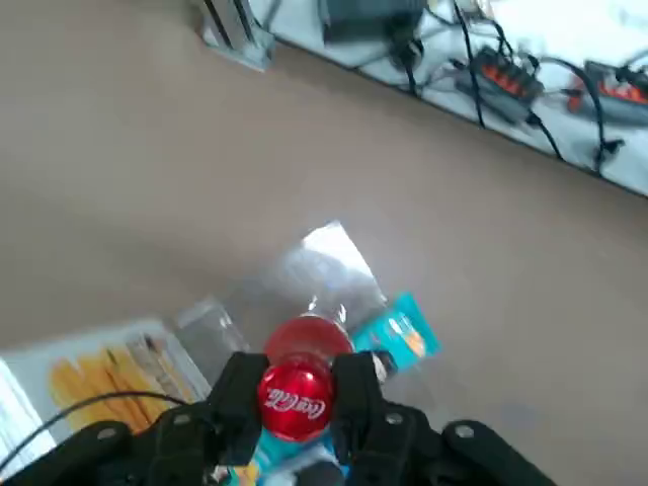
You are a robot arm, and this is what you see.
The camera's distance to the point at [114, 337] comes out to 25.0 centimeters.
The camera sees the point at [138, 237] at a depth of 47.9 centimeters.
Measured point to point, the point at [111, 332] and the point at [114, 337] are 0.4 centimeters apart.
The image puts the point at [499, 388] at a depth of 46.4 centimeters.
Of the point at [624, 17] and the point at [111, 332], the one sitting further away is the point at [624, 17].
Along the camera's viewing axis, the point at [630, 358] is 46.4 centimeters out.
The point at [248, 122] has a depth from the camera of 48.5 centimeters.
